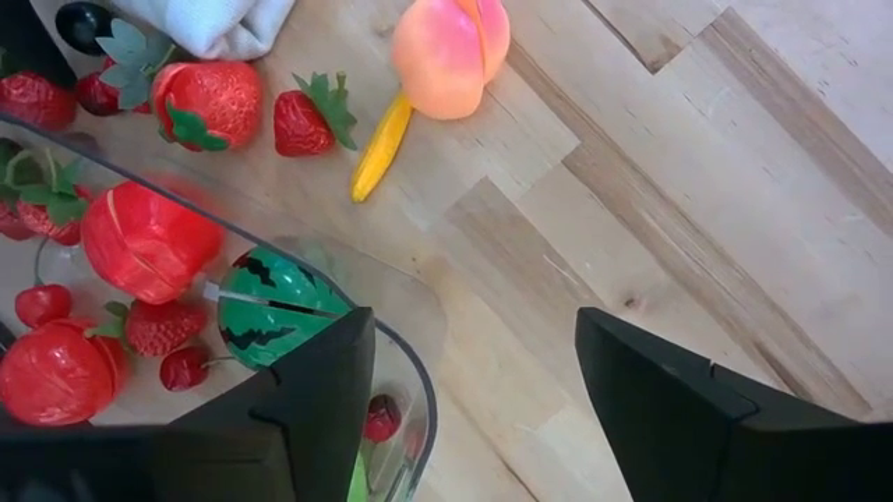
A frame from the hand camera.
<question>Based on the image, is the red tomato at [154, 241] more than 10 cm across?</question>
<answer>No</answer>
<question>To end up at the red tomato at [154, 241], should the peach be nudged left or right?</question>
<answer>Left</answer>
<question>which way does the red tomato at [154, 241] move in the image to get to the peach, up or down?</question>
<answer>Up</answer>
